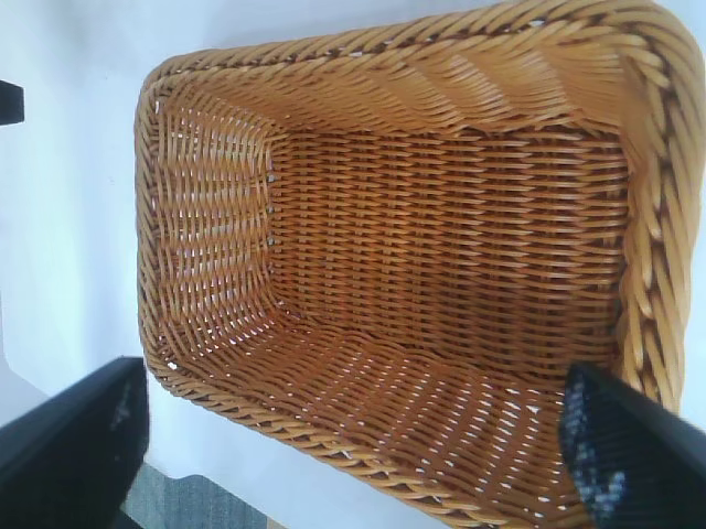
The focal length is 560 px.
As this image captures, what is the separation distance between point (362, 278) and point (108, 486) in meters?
0.240

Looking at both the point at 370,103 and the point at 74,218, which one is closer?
the point at 370,103

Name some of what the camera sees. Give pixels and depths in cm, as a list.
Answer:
- basket [651,165]: 16.5 cm

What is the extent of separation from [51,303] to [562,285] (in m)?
0.502

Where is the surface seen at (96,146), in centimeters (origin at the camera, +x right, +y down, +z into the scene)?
(-22.7, -9.2, 49.7)

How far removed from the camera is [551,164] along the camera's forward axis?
26.5 cm

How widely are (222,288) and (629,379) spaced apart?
0.257 metres

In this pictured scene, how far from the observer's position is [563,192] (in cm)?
26.3

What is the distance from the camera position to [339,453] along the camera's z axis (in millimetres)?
258

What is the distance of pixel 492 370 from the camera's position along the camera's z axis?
0.291 m

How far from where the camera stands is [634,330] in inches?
6.66

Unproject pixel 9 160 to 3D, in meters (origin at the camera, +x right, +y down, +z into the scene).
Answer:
(-0.362, -0.096, 0.596)

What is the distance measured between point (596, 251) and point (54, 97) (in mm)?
497

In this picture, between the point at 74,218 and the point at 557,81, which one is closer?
the point at 557,81

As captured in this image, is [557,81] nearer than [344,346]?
Yes

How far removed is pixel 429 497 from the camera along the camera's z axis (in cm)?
22.4

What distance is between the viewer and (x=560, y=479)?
223 mm

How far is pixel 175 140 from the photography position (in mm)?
324
